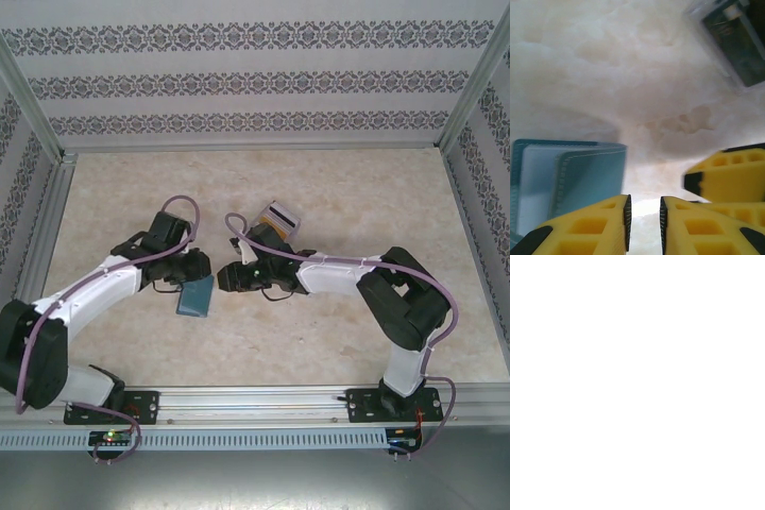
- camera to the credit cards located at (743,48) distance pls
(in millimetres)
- 188 mm or so.
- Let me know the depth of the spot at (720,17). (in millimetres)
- Roughly 179 mm.
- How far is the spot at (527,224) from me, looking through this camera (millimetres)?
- Its depth is about 147 mm.
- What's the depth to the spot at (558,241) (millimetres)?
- About 58 mm.
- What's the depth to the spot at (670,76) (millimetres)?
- The depth is 193 mm.
